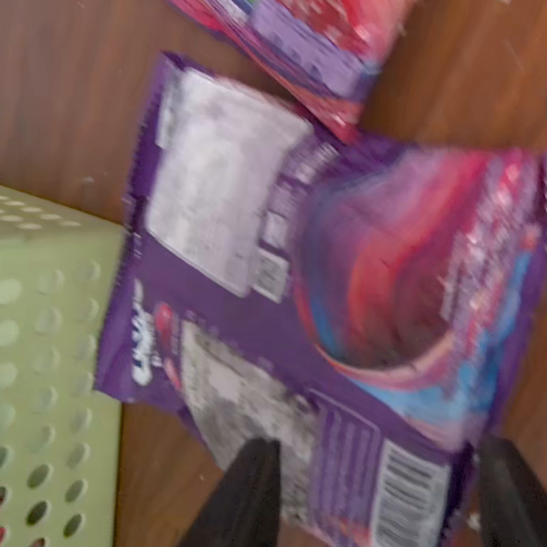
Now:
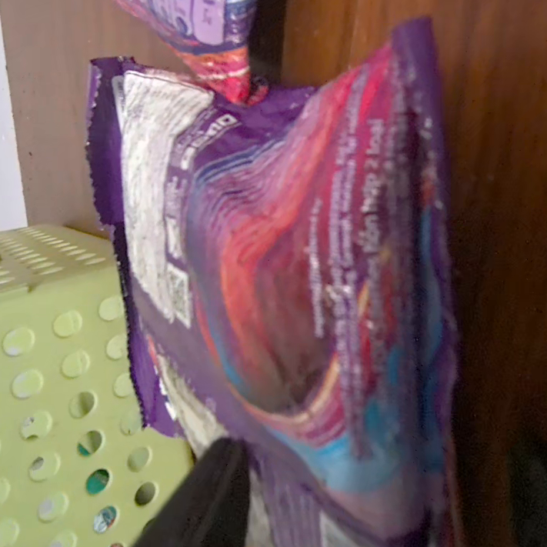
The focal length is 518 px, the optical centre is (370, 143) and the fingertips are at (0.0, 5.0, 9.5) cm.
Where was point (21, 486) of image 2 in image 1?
out of view
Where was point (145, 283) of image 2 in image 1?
[195, 259]
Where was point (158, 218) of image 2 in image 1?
[253, 211]
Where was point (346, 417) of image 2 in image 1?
[447, 371]
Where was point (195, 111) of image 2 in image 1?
[298, 134]
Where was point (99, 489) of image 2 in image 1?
[40, 446]
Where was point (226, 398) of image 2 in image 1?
[302, 358]
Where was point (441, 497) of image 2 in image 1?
[482, 429]
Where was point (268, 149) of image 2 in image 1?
[370, 181]
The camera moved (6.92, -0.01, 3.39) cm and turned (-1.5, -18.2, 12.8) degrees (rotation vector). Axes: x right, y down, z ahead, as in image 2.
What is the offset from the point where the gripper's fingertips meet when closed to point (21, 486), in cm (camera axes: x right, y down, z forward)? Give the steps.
Same point in image 1: out of view, so can't triangulate
Depth ≈ 17.8 cm
Right of the camera ≈ -12.1 cm
Down from the camera ≈ 11.0 cm
From the fingertips = (right, down, depth) − fingertips = (-12.1, 11.0, 17.8) − (0.0, 5.0, 9.5) = (-12.1, 6.0, 8.3) cm
If I closed now, would that point be between the fingertips? no
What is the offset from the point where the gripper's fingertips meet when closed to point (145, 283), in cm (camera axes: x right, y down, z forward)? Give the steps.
Same point in image 1: (195, 259)
Lens distortion: small
Corrected for the turn = (195, 259) rotated by (1.5, 18.2, -12.8) degrees = (392, 256)
Shift in x = 392 − 145 = 247 px
Pixels from centre = 392 − 370 = 22 px
Depth = (focal length × move right − pixels from centre × move ahead) / shift = (518 × 6.92 − 22 × 3.39) / 247 = (3584.56 − 74.58) / 247 = 3509.98 / 247 = 14.2 cm
Right of the camera ≈ -6.2 cm
Down from the camera ≈ 3.6 cm
From the fingertips = (right, down, depth) − fingertips = (-6.2, 3.6, 14.2) − (0.0, 5.0, 9.5) = (-6.2, -1.4, 4.7) cm
If I closed now, would that point be between the fingertips? no
